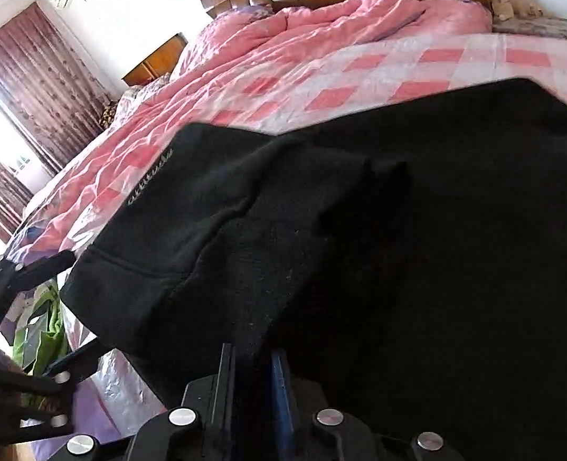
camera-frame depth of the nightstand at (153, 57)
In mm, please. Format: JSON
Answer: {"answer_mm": 2844}
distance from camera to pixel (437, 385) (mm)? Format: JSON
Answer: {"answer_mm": 102}
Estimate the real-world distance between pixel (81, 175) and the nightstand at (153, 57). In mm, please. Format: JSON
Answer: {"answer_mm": 2677}
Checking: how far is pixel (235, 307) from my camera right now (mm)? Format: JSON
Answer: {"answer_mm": 137}
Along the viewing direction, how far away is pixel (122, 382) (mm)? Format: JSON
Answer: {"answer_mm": 206}
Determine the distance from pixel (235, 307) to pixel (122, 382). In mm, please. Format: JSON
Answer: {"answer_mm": 145}
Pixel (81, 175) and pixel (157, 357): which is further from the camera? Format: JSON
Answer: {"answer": "pixel (81, 175)"}
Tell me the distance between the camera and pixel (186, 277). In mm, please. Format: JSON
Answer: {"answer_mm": 159}
